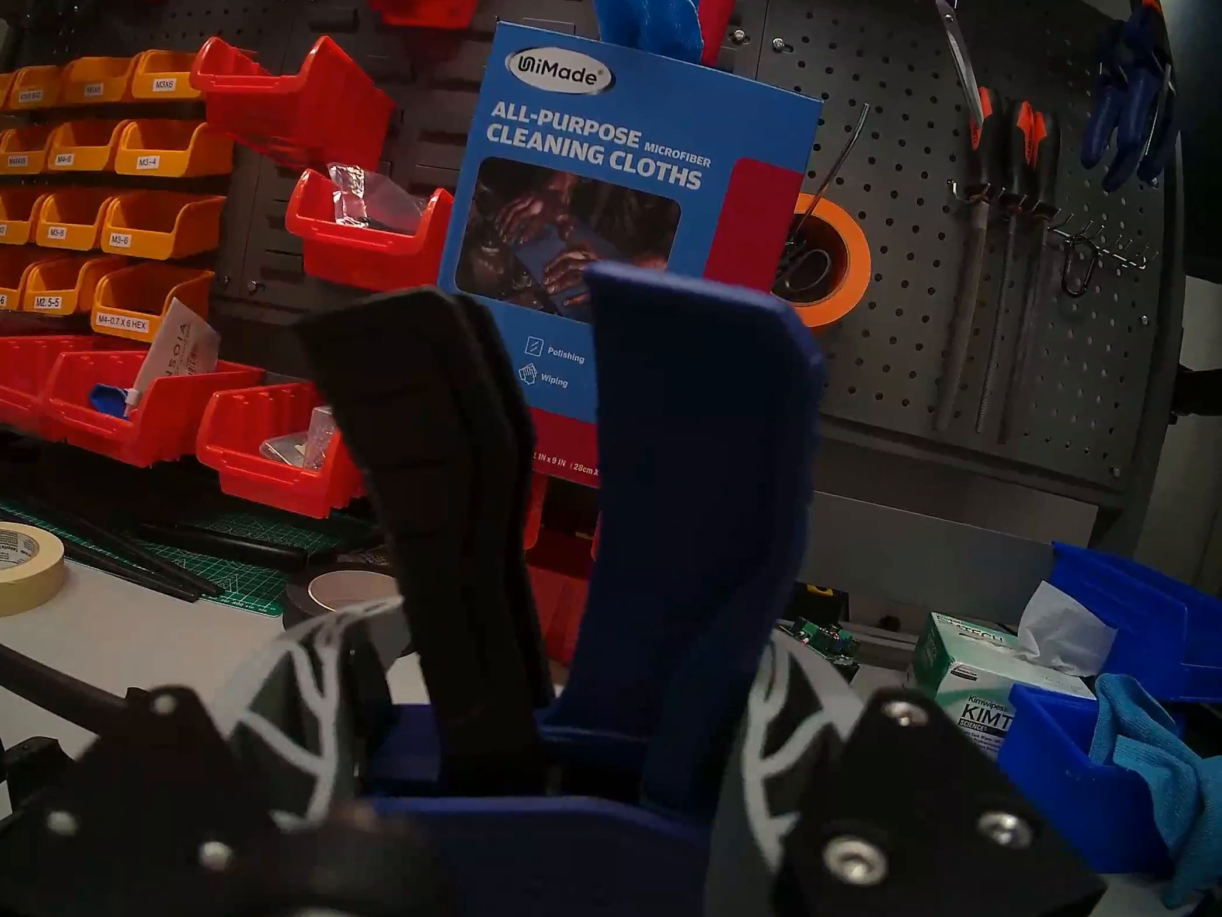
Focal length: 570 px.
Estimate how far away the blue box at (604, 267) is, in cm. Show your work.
Physical span ≈ 23.3 cm
Edges: (549, 473), (662, 57)
Apparent span = sqrt((662 - 549)^2 + (473 - 57)^2) = 431 px
Distance = focal length * physical span / apparent span = 570 * 23.3 / 431 = 30.8 cm
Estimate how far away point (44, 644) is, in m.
0.30
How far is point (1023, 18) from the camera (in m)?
0.41
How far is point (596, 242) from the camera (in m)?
0.30
